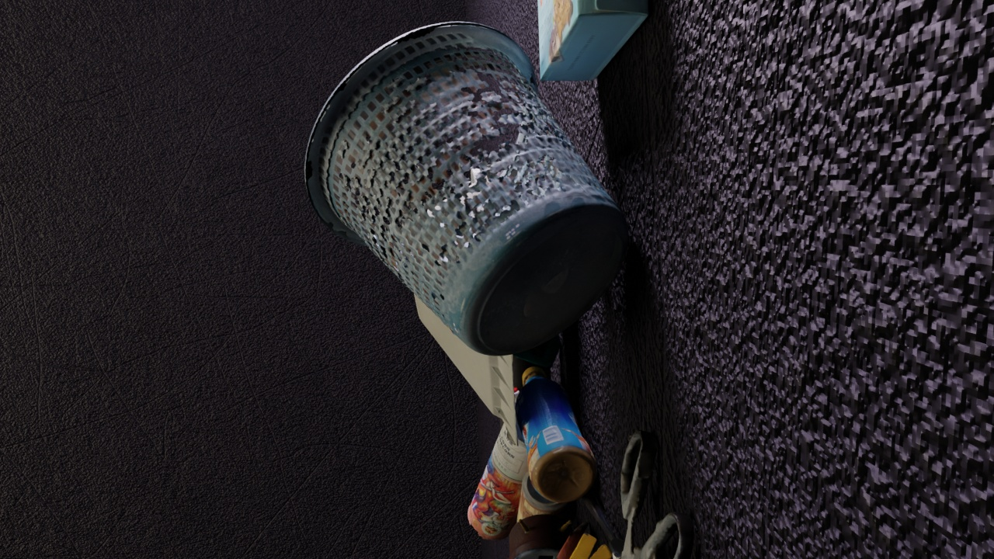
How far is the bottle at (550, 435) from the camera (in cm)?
77.2
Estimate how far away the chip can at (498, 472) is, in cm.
90.5
